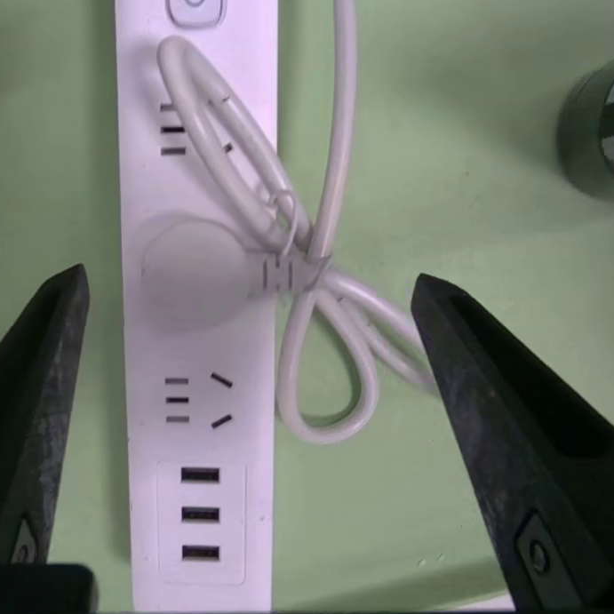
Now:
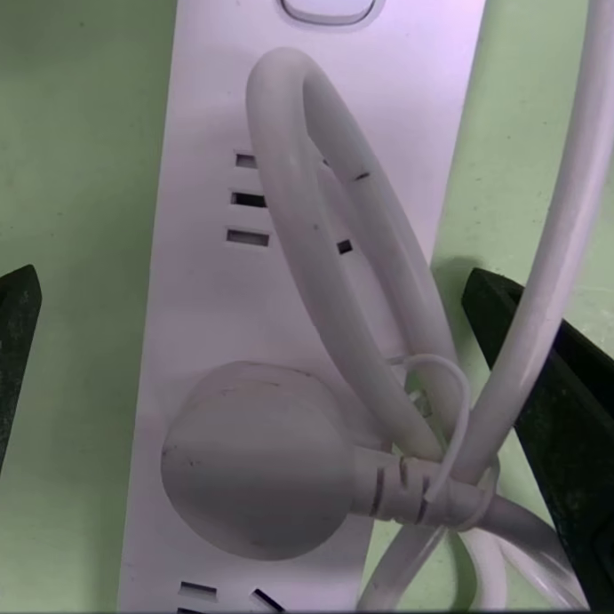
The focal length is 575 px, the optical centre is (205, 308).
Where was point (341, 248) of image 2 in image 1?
[226, 147]
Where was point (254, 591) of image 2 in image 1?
[211, 374]
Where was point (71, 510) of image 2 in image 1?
[85, 383]
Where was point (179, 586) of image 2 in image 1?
[164, 382]
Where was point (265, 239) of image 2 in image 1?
[183, 150]
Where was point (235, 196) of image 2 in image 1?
[163, 129]
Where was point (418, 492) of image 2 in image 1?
[286, 270]
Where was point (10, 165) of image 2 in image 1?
[18, 148]
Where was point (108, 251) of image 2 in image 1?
[90, 195]
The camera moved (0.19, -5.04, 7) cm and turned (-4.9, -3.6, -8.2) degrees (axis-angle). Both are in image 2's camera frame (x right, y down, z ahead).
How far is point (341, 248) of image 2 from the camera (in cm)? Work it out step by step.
In image 1: (226, 147)
Lens distortion: small
Corrected for the turn = (226, 147) rotated by (4.9, 3.6, 8.2) degrees = (290, 99)
Shift in y = 99 − 248 = -149 px
Pixels from centre = 99 − 308 = -209 px
Depth = (focal length × move down − pixels from centre × move ahead) ÷ shift = (575 × (-5.04) − (-209) × 7) ÷ (-149) = (-2898 − (-1463)) ÷ (-149) = -1435 ÷ (-149) = 9.6 cm
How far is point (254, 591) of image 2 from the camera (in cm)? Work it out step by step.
In image 1: (211, 374)
Lens distortion: small
Corrected for the turn = (211, 374) rotated by (4.9, 3.6, 8.2) degrees = (241, 328)
Shift in y = 328 − 591 = -263 px
Pixels from centre = 328 − 308 = 20 px
Depth = (focal length × move down − pixels from centre × move ahead) ÷ shift = (575 × (-5.04) − 20 × 7) ÷ (-263) = (-2898 − 140) ÷ (-263) = -3038 ÷ (-263) = 11.6 cm
